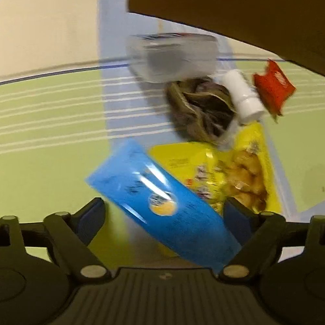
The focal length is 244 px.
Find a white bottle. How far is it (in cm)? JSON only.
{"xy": [243, 96], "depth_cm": 20.3}
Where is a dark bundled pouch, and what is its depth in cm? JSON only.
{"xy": [201, 106], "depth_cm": 17.1}
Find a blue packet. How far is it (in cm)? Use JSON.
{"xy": [161, 200], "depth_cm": 15.2}
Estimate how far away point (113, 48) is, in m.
0.229
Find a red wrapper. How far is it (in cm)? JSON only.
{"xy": [274, 88], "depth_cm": 21.6}
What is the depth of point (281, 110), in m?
0.216
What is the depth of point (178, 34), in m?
0.162
